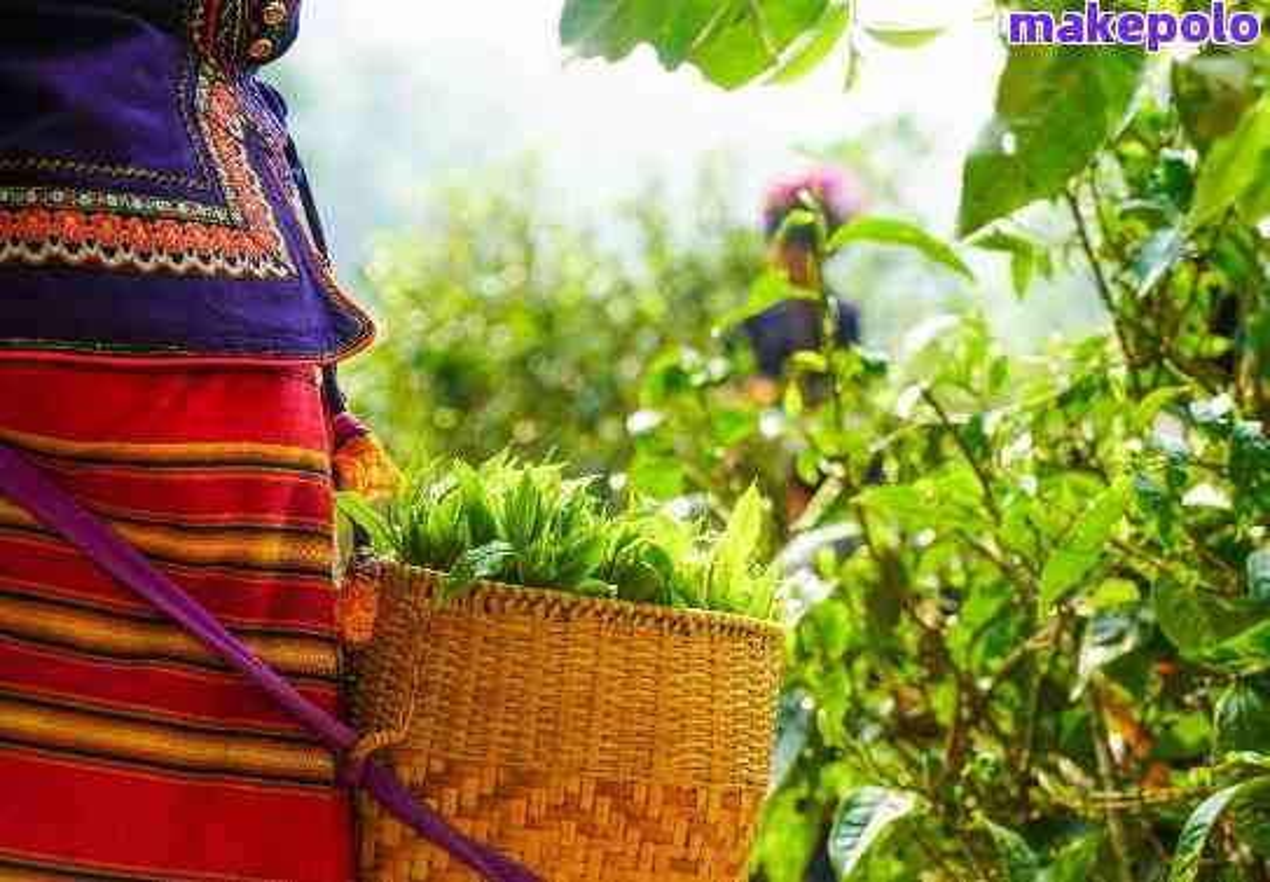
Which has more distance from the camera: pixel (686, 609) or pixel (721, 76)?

Pixel (686, 609)

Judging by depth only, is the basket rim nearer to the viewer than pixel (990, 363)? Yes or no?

Yes

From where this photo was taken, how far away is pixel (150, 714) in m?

Roughly 2.40 m

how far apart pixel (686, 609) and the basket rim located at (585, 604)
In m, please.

Roughly 0.10 m

